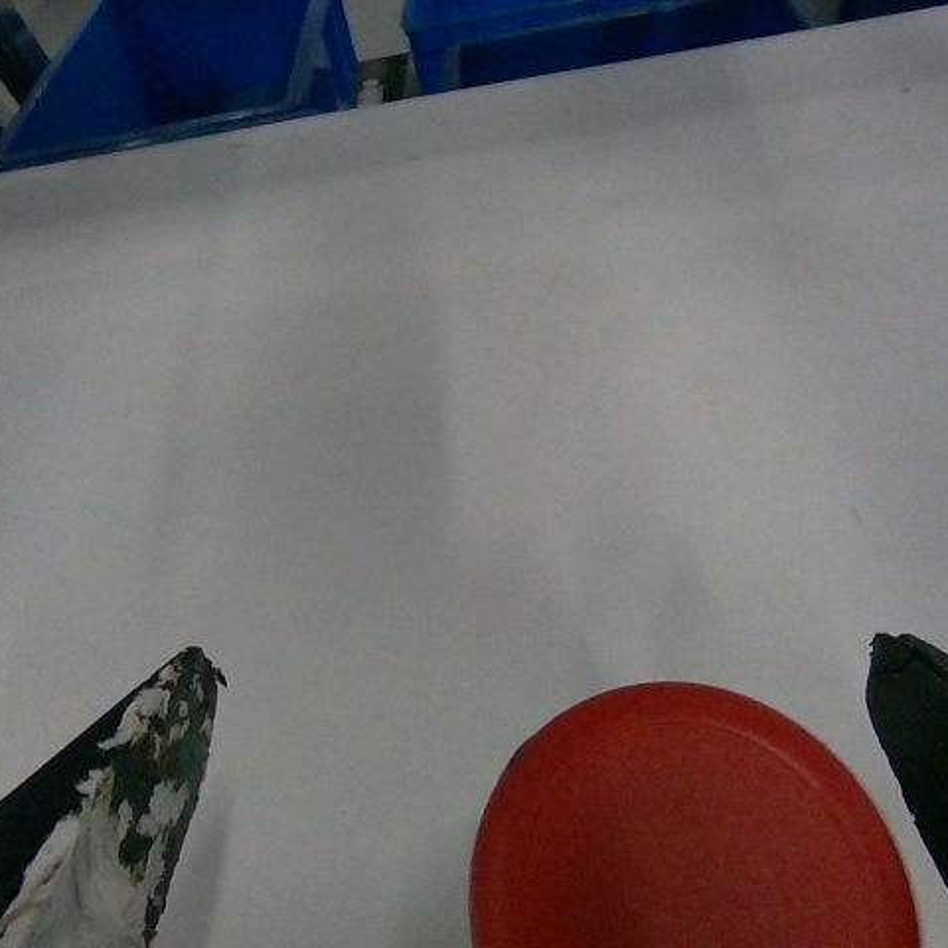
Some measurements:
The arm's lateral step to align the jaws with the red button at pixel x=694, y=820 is 0.009 metres right.
